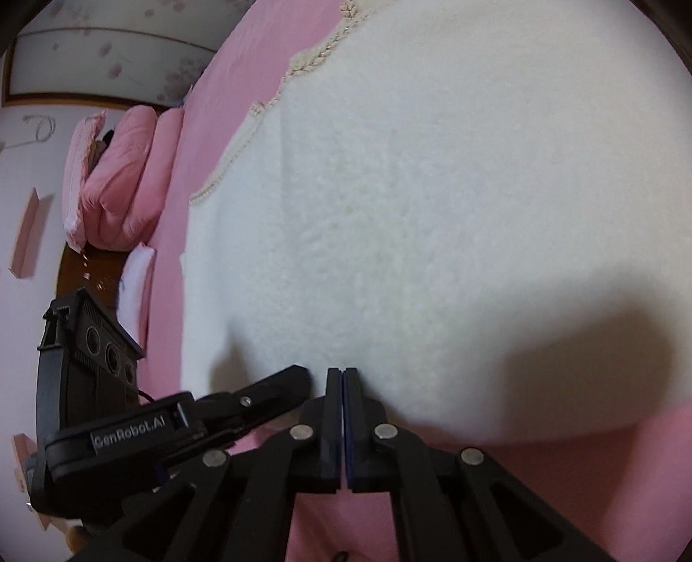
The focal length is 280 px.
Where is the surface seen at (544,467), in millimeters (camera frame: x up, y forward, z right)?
(-75, 74, 83)

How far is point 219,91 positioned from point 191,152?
19.1cm

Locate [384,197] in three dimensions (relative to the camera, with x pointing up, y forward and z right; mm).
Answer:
(46, 150, 21)

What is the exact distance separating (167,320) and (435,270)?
0.65 m

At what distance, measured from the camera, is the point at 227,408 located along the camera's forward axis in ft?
0.38

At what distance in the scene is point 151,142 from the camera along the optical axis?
0.86 metres

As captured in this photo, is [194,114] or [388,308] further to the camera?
[194,114]

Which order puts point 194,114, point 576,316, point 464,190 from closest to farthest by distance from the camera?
point 576,316
point 464,190
point 194,114

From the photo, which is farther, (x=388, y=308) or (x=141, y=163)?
(x=141, y=163)

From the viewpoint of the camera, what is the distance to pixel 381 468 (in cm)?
6.8

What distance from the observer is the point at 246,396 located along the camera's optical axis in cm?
12.6

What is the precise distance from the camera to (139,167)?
2.687 ft

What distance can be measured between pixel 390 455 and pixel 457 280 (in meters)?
0.08

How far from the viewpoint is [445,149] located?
124 millimetres

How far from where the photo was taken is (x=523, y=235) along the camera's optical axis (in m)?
0.10

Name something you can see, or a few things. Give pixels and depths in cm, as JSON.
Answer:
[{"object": "folded pink quilt", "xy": [125, 189], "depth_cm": 79.8}]

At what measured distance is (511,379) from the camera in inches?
3.70
